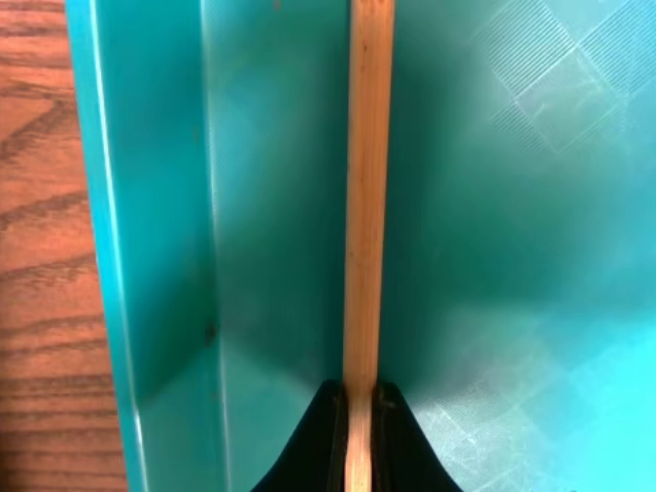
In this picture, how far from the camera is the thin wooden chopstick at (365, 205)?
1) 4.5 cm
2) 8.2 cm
2
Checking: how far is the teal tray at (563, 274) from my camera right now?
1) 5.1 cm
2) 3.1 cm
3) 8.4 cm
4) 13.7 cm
3
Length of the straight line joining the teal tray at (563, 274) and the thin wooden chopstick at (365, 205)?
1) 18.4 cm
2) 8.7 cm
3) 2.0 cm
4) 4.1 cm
4
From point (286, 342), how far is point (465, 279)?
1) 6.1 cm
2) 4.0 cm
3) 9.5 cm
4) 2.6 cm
2
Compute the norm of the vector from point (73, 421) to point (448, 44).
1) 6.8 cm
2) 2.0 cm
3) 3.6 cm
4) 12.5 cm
4
